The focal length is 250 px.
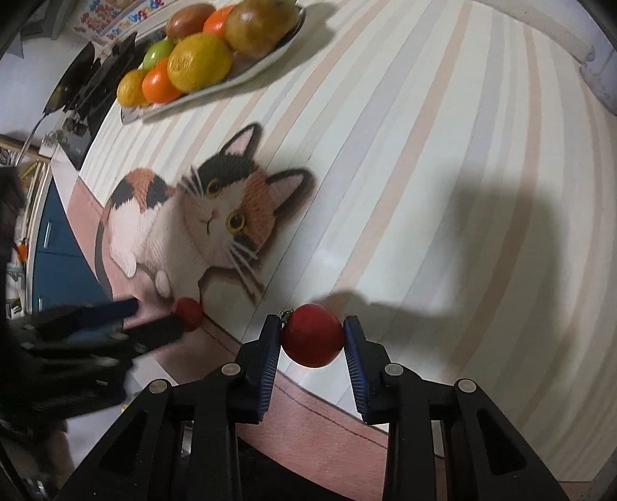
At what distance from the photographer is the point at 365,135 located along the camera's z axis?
0.15 meters

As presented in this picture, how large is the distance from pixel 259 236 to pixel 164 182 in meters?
0.13

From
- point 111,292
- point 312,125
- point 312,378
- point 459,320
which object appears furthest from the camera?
point 111,292

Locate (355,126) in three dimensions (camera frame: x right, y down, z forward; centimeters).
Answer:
(3.2, -8.6, 15.6)

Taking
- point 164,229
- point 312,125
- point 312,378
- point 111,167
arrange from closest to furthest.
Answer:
point 312,378
point 312,125
point 164,229
point 111,167

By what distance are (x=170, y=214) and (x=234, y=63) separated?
5.99 inches

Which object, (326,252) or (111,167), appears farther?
(111,167)

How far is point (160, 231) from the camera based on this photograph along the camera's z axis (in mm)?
199

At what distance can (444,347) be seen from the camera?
0.12 meters

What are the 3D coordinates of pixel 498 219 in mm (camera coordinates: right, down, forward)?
(118, -20, 120)

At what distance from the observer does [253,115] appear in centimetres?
18.4

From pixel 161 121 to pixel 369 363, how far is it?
12.40 inches

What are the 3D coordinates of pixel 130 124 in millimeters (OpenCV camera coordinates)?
(-261, -188, 260)

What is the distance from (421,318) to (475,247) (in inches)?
2.13

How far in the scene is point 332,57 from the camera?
17.0 centimetres

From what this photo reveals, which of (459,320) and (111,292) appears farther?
(111,292)

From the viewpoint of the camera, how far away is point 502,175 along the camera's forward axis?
121 millimetres

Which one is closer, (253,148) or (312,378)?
(312,378)

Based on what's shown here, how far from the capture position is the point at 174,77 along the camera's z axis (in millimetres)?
154

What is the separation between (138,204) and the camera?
0.713 feet

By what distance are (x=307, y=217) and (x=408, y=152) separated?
79mm

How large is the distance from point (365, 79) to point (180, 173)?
18.0cm

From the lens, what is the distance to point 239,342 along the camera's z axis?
0.16 m
